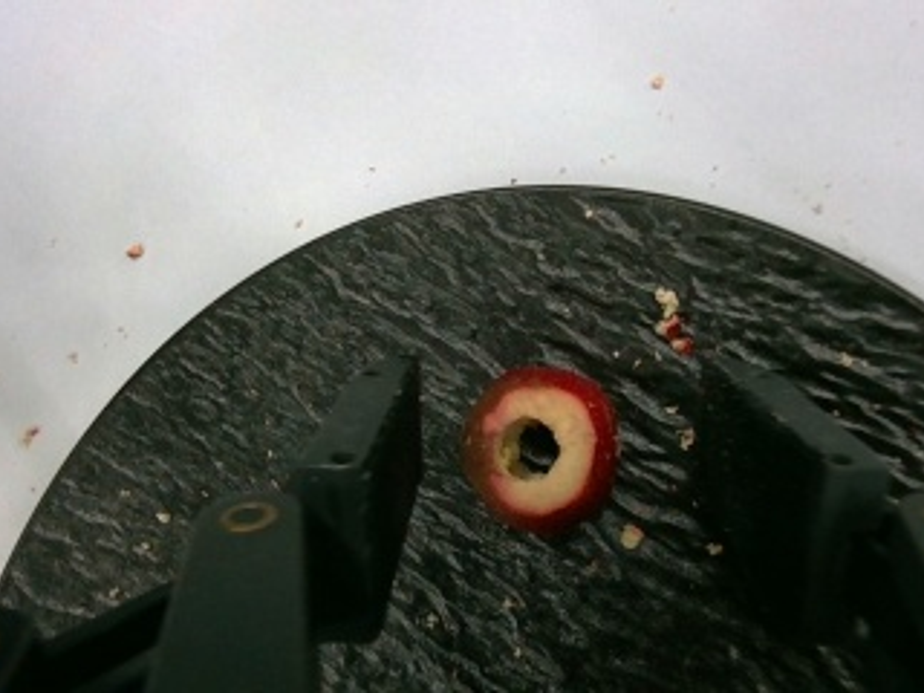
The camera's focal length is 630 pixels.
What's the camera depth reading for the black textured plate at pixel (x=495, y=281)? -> Looking through the camera, the black textured plate at pixel (x=495, y=281) is about 12.7 centimeters away.
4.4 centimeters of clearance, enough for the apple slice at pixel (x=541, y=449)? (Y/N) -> Y
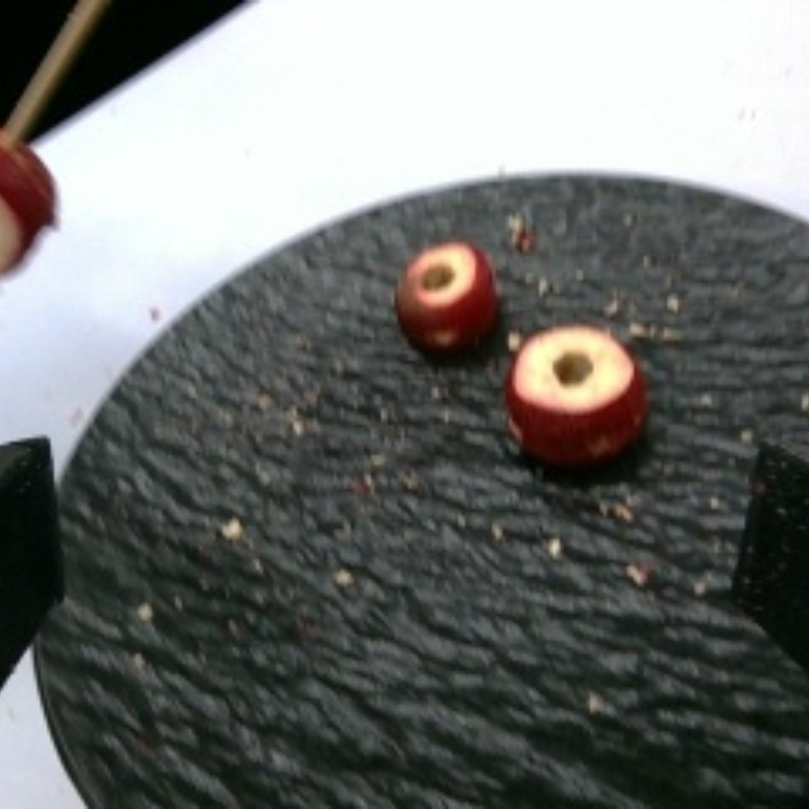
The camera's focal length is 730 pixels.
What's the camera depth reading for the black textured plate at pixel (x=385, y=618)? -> Looking through the camera, the black textured plate at pixel (x=385, y=618) is about 15.6 centimeters away.
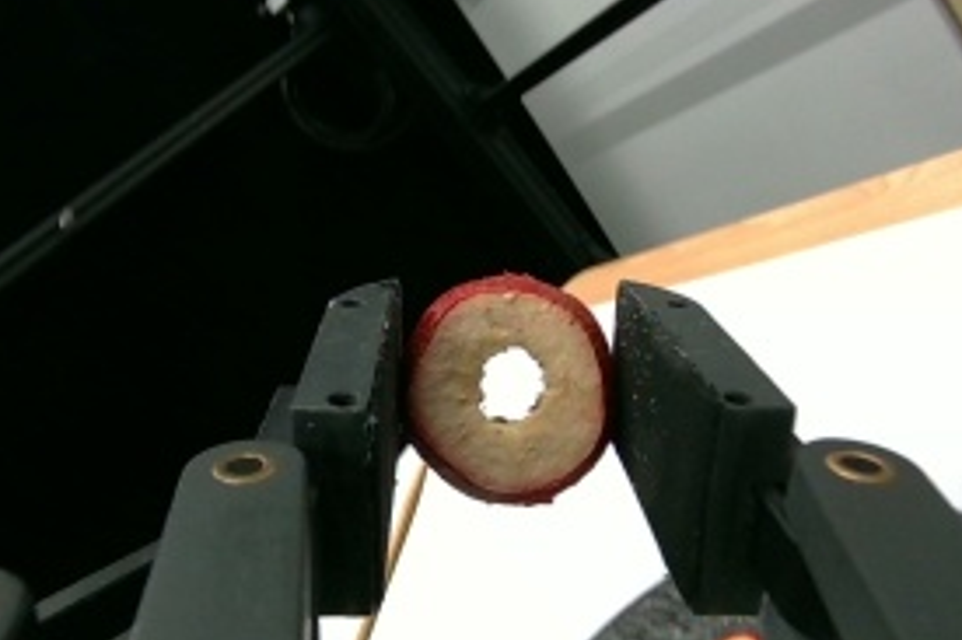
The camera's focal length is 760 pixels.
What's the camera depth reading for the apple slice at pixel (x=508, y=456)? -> Looking through the camera, the apple slice at pixel (x=508, y=456) is about 10.5 centimeters away.
